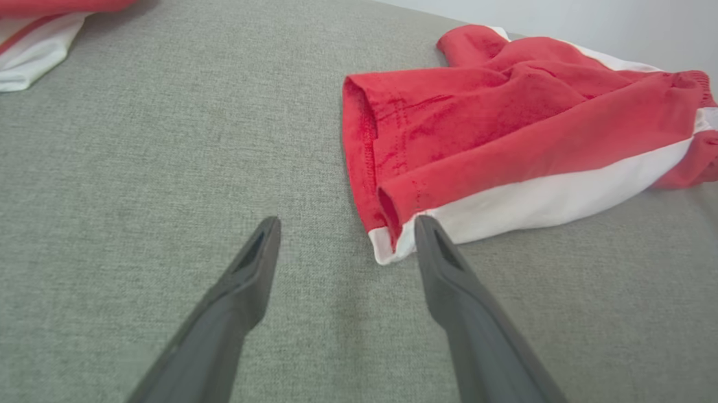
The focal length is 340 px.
Input: How much farther than point (146,133) is point (619,1) from the camera in mm? Leave out the unit.
Output: 475
Input: Let me know the depth of point (3,365). Report lengths in mm. Leave out the unit.
Output: 103
Input: Tell me how far it is between point (508,118) and the leg hem seen at (388,247). Report lengths in mm. Leave out the unit.
Output: 116
Input: Which has the larger distance to the camera, the leg hem seen at (388,247) or point (384,53)?
Output: point (384,53)
Input: Which lies at a shorter distance from the camera: point (475,185) or point (508,118)?
Output: point (475,185)
Input: What is the distance between the camera and point (293,248) in mm? Leave out the unit.
Output: 154
